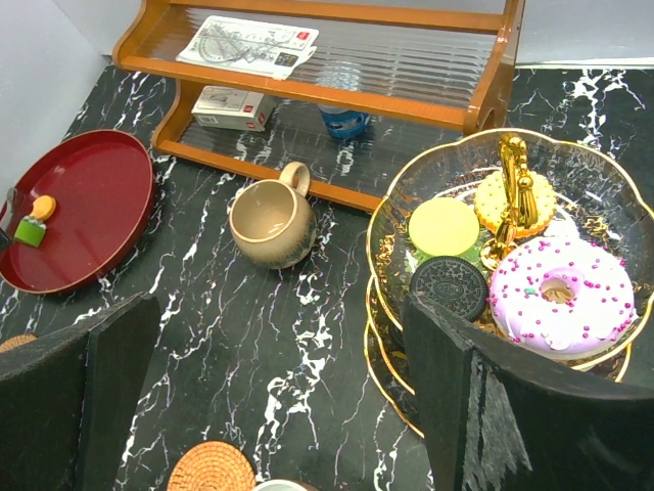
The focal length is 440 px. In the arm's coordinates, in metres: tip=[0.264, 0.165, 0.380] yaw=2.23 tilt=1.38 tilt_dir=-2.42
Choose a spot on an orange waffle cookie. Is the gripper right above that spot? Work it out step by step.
Orange waffle cookie: at (489, 202)
Spot straight below the gripper: (400, 428)
Offset right in the image ~ 0.095 m
Offset up in the image ~ 0.103 m
Image right, in the arm's axes = (cos(yaw), sin(yaw)) = (cos(2.23), sin(2.23)) = (-0.612, 0.790)
Image up, in the arm's axes = (-sin(yaw), cos(yaw)) = (-0.790, -0.612)
Move = offset right * image right + offset up * image up = 0.095 * (-0.612, 0.790) + 0.103 * (-0.790, -0.612) = (-0.140, 0.012) m
Target = tip + move = (0.264, 0.165) + (-0.140, 0.012) = (0.124, 0.177) m
Distance to move = sqrt((-0.140)**2 + 0.012**2) = 0.141 m
Lined up (within 0.02 m)? 0.141 >= 0.02, so no
